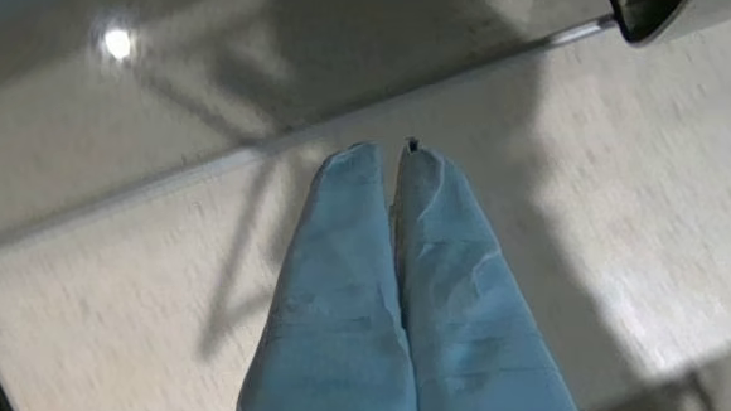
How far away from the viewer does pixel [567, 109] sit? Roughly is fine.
37 cm.
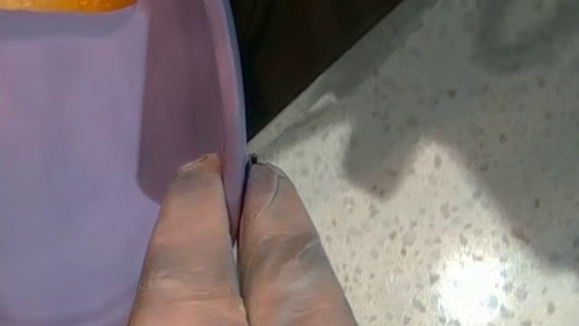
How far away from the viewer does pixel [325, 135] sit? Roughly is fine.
19 cm.
